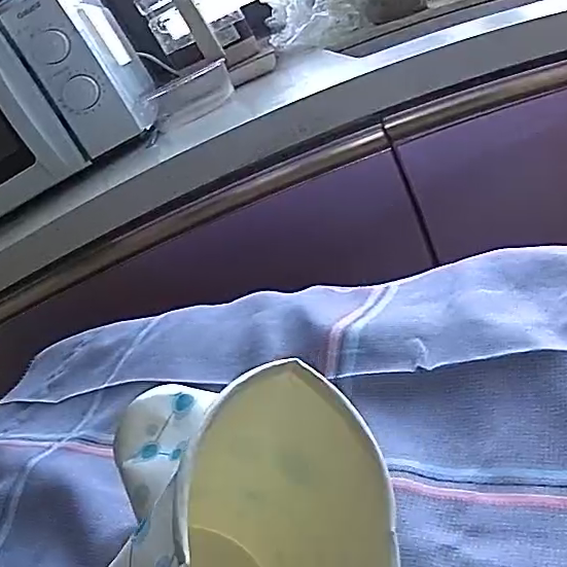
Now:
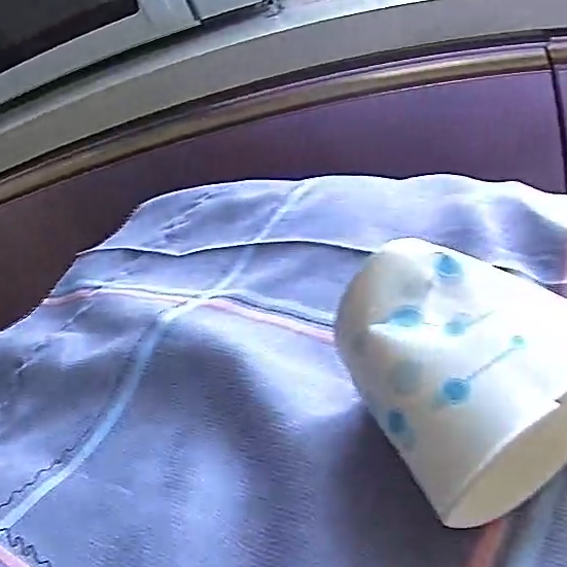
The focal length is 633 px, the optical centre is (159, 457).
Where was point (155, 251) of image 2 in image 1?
[38, 401]
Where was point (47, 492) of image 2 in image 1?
out of view
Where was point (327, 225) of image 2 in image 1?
[154, 363]
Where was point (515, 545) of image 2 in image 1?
out of view
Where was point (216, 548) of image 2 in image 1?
out of view
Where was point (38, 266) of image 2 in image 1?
out of view
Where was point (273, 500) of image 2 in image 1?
out of view
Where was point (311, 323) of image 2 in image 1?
hidden
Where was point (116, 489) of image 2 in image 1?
out of view
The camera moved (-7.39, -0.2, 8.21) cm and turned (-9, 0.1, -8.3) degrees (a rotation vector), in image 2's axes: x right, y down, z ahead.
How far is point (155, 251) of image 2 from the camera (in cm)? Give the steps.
In image 1: (38, 401)
Lens distortion: too large to triangulate
Estimated depth: about 35.6 cm
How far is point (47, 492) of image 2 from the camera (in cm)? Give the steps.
In image 1: out of view, so can't triangulate
Estimated depth: about 24.6 cm
